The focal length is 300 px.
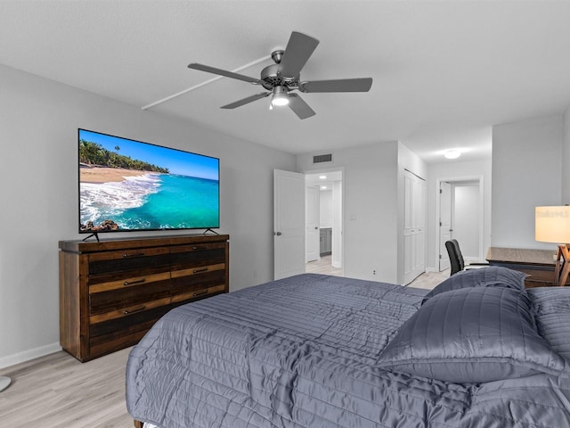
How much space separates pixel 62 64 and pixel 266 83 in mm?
1749

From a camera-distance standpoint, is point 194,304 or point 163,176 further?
point 163,176

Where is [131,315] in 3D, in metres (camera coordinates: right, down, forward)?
(-1.47, 0.97, 2.88)

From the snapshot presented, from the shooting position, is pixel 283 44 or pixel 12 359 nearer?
pixel 283 44

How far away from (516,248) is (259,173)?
12.5 feet

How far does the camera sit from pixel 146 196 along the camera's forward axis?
3.33 meters

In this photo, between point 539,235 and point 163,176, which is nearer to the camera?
point 539,235

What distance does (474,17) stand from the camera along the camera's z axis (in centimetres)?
189

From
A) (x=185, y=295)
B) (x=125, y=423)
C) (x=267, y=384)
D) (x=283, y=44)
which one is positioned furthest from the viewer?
(x=185, y=295)

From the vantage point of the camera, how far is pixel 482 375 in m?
0.96

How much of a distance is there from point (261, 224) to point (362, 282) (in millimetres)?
2866

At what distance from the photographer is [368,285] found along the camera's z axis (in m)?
2.44

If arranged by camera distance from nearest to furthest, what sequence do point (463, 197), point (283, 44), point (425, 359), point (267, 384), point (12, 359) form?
point (425, 359) < point (267, 384) < point (283, 44) < point (12, 359) < point (463, 197)

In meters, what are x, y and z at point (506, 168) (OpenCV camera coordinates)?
(2.85, -0.59, 3.89)

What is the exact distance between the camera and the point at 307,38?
1.66m

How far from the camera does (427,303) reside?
54.2 inches

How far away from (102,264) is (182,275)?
86 cm

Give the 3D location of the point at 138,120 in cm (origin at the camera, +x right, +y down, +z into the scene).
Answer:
(-170, -108, 351)

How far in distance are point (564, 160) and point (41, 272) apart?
5.59 meters

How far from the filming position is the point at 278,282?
103 inches

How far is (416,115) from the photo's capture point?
372cm

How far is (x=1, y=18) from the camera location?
1.92m

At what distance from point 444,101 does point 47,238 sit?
420 centimetres
